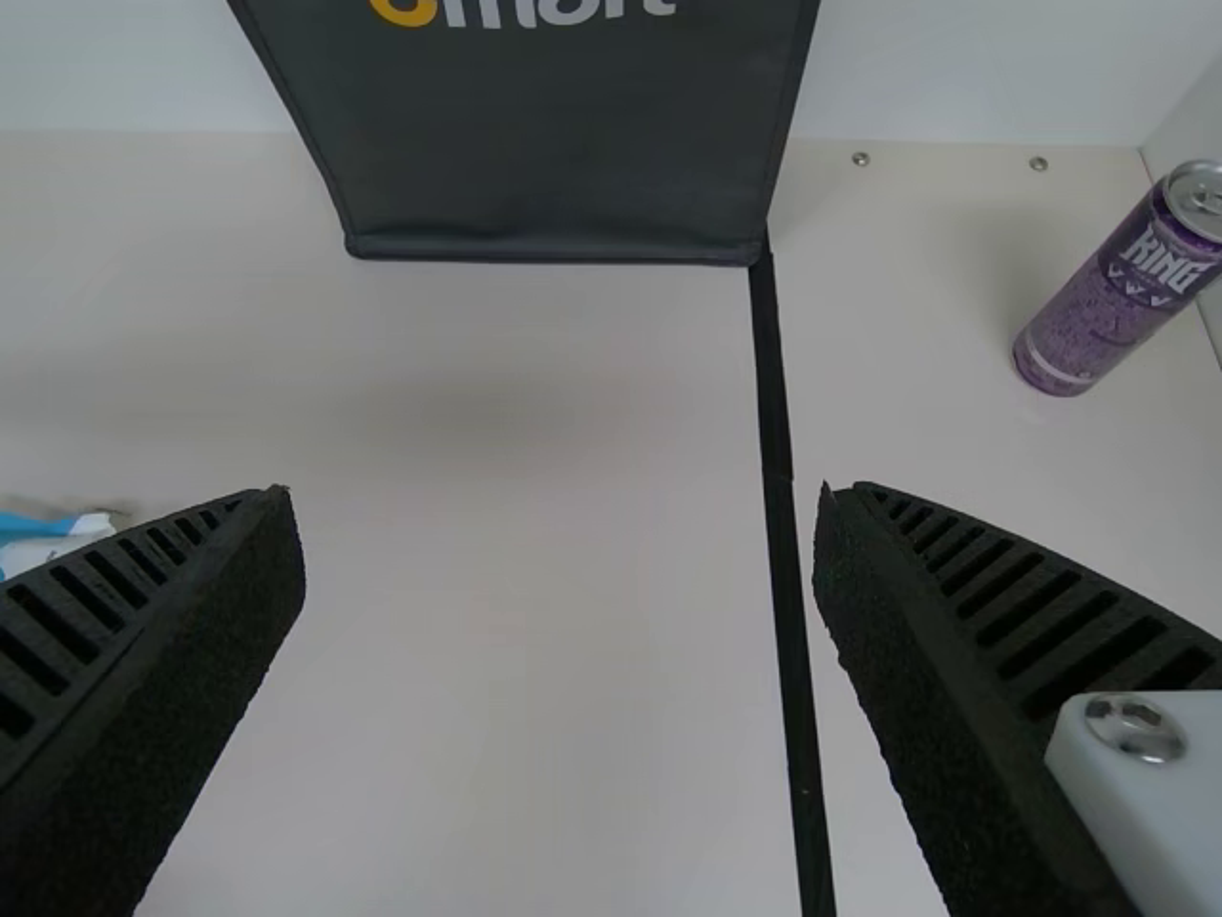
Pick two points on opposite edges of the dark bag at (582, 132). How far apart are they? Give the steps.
True size: about 29.0 cm
Endpoints: (302, 132), (787, 132)
Size in the image = 787 - 302 = 485 px
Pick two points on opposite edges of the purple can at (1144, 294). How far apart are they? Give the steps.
True size: about 5.3 cm
Endpoints: (1101, 248), (1168, 319)
Size in the image = sqrt((1168 - 1101)^2 + (319 - 248)^2) = 98 px
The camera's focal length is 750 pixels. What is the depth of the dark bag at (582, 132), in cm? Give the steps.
Distance from the camera = focal length * true size / size in the image = 750 * 29.0 / 485 = 44.8 cm
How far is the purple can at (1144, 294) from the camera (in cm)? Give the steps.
Distance from the camera = focal length * true size / size in the image = 750 * 5.3 / 98 = 40.6 cm
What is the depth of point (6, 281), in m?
0.53
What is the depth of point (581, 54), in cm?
39.7
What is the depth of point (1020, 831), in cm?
6.0
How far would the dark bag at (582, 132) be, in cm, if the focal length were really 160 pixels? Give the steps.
Distance from the camera = focal length * true size / size in the image = 160 * 29.0 / 485 = 9.6 cm
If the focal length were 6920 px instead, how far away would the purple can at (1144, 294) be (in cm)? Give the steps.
Distance from the camera = focal length * true size / size in the image = 6920 * 5.3 / 98 = 374.2 cm
